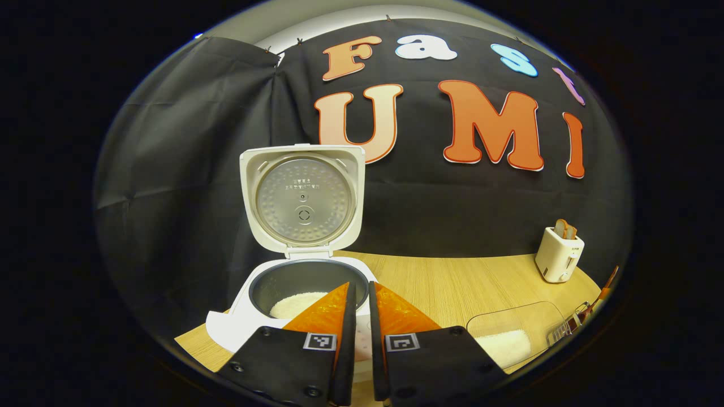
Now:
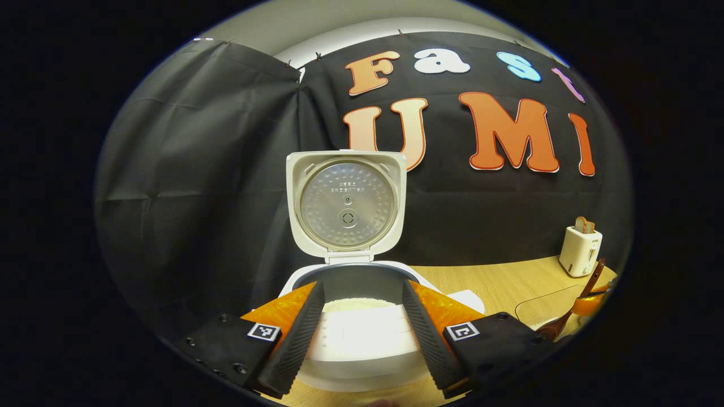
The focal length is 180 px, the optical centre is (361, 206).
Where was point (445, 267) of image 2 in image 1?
[415, 258]
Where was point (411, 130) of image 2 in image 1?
[382, 118]
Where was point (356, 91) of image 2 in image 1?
[330, 76]
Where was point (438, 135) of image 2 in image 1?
[411, 123]
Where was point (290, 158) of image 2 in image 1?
[243, 157]
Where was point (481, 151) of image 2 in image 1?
[457, 143]
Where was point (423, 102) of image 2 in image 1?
[398, 88]
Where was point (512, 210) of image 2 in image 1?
[487, 206]
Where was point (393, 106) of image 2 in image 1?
[366, 92]
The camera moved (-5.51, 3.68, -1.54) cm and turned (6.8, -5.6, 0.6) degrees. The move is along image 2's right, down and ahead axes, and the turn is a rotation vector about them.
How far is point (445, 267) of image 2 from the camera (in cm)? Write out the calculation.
Same point in image 1: (415, 258)
Lens distortion: too large to triangulate
Depth ≈ 63.1 cm
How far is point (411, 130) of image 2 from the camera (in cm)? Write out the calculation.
Same point in image 1: (382, 118)
Lens distortion: too large to triangulate
Depth ≈ 57.3 cm
